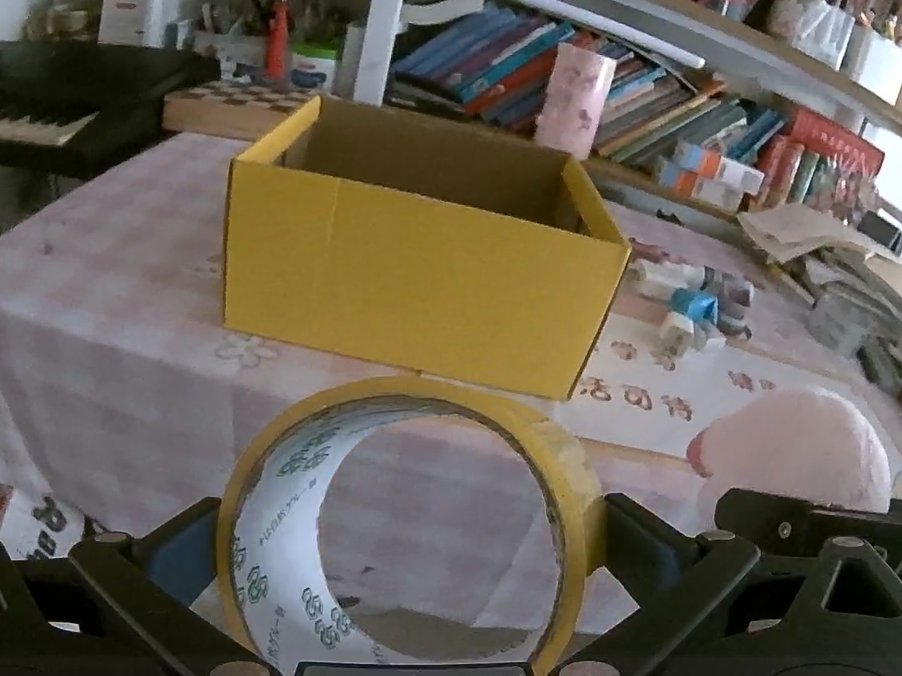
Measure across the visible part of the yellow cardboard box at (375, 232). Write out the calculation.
Physical size ≈ 23.2 cm
Edges: (227, 201), (617, 284)
Size in the image = √((617 - 227)² + (284 - 201)²) = 399 px
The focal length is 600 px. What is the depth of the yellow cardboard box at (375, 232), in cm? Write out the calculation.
Depth = focal length × physical size / size in the image = 600 × 23.2 / 399 = 34.9 cm
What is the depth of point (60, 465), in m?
0.42
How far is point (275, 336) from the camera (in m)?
0.38
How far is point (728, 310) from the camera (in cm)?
53.0
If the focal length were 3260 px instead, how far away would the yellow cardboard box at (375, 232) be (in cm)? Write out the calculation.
Depth = focal length × physical size / size in the image = 3260 × 23.2 / 399 = 189.6 cm
